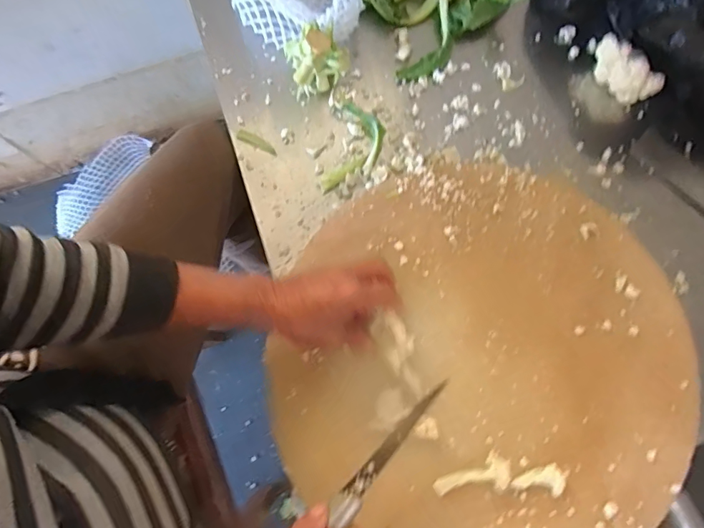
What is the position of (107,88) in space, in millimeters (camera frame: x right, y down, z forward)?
(-438, -315, 805)

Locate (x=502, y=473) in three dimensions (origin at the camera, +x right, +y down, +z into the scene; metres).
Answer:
(0.143, 0.199, 0.427)

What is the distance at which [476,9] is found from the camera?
542 millimetres

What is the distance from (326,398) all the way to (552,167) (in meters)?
0.363

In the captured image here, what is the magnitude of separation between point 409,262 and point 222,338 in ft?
1.769

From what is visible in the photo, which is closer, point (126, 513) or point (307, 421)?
point (126, 513)

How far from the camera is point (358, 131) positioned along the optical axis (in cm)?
53.7

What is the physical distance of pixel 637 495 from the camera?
0.420m

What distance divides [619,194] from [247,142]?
435 millimetres

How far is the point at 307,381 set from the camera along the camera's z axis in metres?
0.450

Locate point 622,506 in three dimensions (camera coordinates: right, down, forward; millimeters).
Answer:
(251, 226, 419)

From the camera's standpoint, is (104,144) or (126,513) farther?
(104,144)

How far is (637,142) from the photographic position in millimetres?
531

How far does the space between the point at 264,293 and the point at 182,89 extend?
0.661m

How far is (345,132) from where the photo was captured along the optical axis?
536mm

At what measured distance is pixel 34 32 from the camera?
0.654 meters

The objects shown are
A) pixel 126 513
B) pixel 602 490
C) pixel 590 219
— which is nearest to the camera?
pixel 126 513

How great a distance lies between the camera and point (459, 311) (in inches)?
18.32

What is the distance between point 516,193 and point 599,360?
0.188m

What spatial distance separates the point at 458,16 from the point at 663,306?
40.1 centimetres

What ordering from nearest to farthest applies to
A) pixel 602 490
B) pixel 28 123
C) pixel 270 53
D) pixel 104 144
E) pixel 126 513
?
pixel 126 513 < pixel 602 490 < pixel 270 53 < pixel 28 123 < pixel 104 144

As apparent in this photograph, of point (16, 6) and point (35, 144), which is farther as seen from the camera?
point (35, 144)

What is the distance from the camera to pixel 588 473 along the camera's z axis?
42.8 cm
